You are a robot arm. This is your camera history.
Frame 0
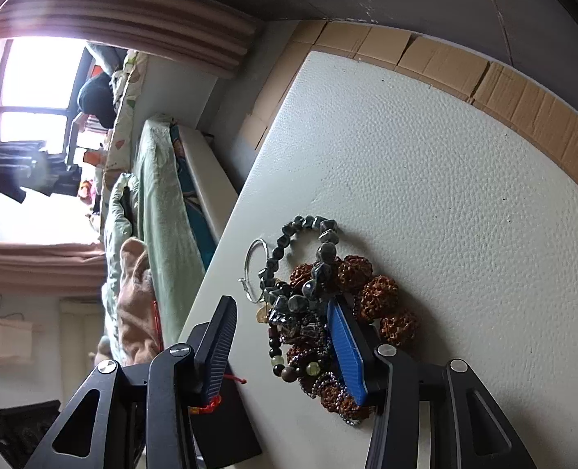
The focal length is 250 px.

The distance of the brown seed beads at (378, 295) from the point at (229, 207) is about 0.77 metres.
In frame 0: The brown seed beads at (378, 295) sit 0.10 metres from the camera.
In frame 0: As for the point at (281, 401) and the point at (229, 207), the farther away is the point at (229, 207).
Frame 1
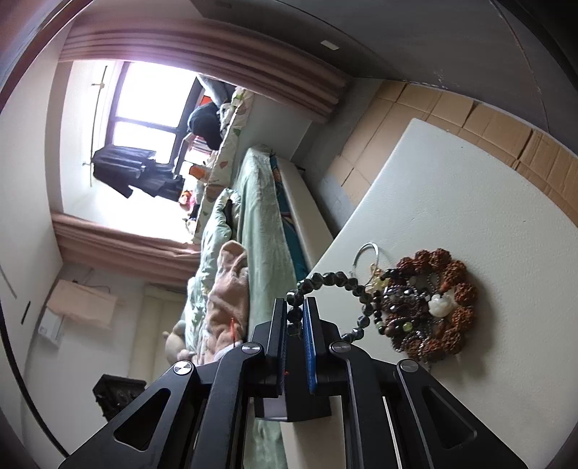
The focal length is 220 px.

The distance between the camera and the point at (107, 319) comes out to 1.63 metres.
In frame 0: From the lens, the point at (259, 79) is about 1.11 metres away.
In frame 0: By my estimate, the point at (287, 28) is 0.96 metres from the camera.
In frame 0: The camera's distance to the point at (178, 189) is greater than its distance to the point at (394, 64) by 0.22 metres.
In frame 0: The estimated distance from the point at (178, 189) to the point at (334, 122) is 0.74 metres.
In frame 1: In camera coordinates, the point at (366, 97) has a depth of 1.04 metres.
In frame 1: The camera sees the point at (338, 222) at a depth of 1.07 metres.
